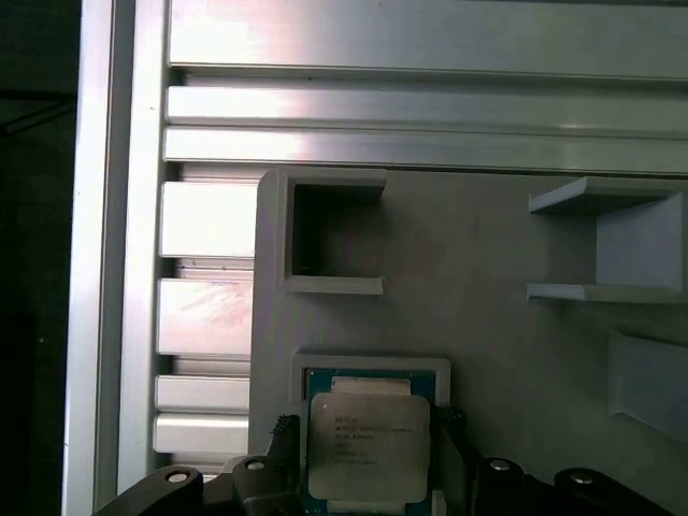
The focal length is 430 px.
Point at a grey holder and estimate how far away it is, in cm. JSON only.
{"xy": [641, 246], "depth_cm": 14.3}
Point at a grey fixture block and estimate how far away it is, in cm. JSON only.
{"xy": [648, 370], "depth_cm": 14.8}
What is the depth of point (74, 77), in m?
1.027
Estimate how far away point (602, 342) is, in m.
0.167
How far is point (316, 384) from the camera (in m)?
0.154
